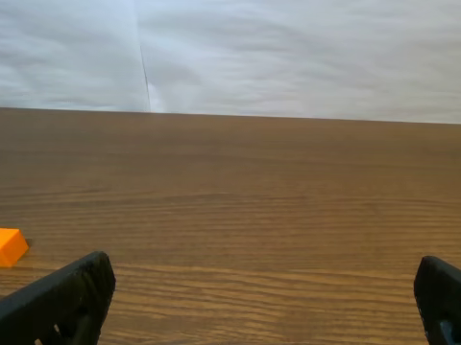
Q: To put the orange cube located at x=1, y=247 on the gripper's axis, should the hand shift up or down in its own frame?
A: down
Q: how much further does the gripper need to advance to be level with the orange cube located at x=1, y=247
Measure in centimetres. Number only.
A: 14.8
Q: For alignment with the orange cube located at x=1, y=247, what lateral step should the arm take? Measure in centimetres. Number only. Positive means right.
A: -24.8
